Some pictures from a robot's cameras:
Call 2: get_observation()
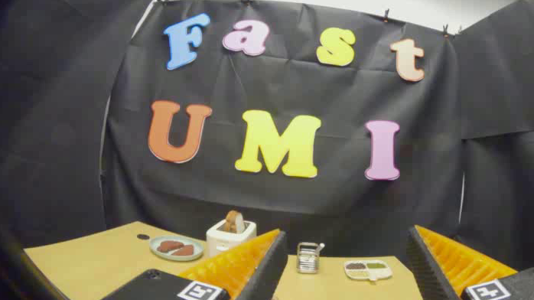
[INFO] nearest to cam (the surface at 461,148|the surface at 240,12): the surface at 461,148
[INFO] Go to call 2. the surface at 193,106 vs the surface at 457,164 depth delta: 28.8cm
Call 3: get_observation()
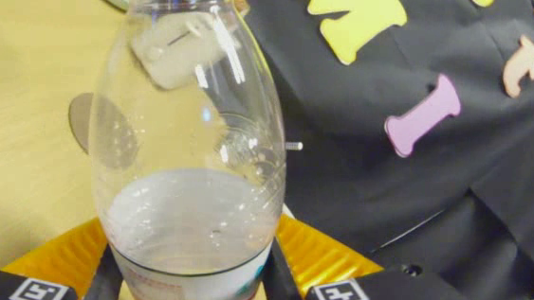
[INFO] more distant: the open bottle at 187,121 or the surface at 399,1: the surface at 399,1
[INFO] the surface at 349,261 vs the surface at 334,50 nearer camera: the surface at 349,261
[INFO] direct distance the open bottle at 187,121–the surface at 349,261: 8.3cm
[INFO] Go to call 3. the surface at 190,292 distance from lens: 9.9cm
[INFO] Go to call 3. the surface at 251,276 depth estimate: 11.1cm
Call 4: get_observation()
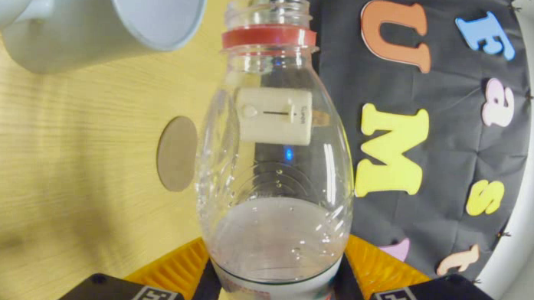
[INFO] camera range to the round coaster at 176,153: 35.1cm
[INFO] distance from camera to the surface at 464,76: 78.1cm
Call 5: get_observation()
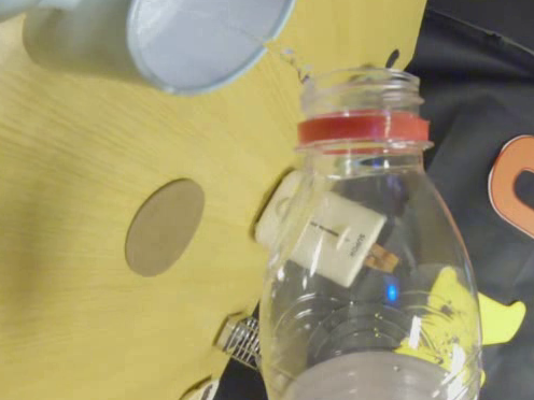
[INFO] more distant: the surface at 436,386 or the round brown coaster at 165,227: the round brown coaster at 165,227
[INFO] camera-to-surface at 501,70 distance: 85.4cm
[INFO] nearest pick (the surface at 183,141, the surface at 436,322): the surface at 436,322
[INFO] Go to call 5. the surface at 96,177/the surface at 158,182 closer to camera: the surface at 96,177
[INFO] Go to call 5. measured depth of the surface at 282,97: 47.7cm
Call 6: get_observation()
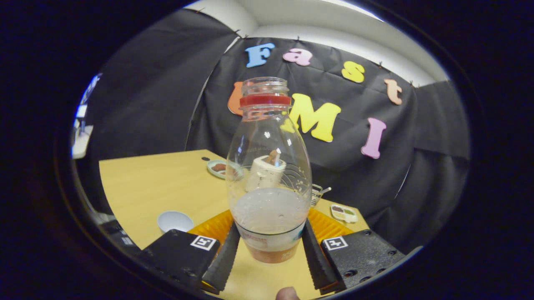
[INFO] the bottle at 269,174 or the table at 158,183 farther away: the table
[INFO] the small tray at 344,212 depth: 56.4cm
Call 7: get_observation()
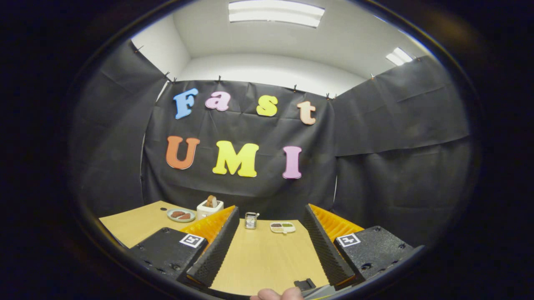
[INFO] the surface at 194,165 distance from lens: 99.5cm
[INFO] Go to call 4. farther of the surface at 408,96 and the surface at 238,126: the surface at 408,96
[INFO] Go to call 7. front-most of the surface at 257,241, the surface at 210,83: the surface at 257,241
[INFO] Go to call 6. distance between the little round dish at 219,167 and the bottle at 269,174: 72.8cm
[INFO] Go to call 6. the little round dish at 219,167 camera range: 74.3cm
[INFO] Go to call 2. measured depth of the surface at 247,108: 112.8cm
